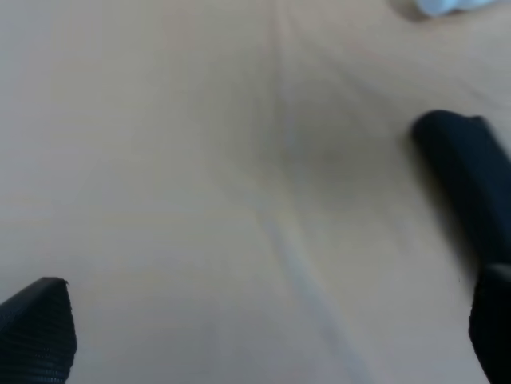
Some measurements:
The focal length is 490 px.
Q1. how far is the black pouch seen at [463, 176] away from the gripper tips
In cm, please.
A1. About 32.9 cm straight-line.

